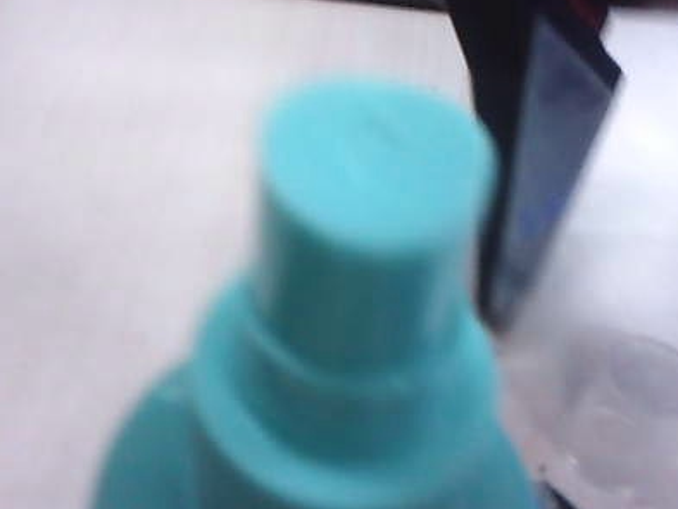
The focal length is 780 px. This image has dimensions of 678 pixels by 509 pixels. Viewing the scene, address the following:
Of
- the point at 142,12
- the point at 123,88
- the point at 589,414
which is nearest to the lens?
the point at 589,414

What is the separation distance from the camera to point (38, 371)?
0.164m

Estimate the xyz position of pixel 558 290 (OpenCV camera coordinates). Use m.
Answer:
(0.054, 0.009, 0.197)

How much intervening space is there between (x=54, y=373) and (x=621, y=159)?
0.170m

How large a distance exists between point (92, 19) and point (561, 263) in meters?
0.173

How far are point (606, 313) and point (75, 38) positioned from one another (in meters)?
0.183

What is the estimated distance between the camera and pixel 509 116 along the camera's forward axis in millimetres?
170

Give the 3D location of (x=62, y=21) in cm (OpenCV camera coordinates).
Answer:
(-9.4, -7.9, 25.8)

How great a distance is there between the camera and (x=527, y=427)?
0.169 m

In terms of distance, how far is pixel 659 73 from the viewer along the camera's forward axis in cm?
27.3

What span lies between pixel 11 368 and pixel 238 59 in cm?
13.0

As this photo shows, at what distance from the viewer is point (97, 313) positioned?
17.6 cm

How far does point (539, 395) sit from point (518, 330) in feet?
0.058

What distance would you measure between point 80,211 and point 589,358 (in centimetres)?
12.9

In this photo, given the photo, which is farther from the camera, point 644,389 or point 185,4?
point 185,4

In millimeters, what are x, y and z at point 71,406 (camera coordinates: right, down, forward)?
(-54, 31, 160)

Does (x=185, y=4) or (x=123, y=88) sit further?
(x=185, y=4)

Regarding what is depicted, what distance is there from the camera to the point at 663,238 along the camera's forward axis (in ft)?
0.704

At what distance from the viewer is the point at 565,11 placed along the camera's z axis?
17.3cm

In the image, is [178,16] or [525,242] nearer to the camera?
[525,242]

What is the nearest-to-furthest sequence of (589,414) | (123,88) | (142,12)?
1. (589,414)
2. (123,88)
3. (142,12)

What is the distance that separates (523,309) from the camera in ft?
0.628

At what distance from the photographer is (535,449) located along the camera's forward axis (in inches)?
6.52
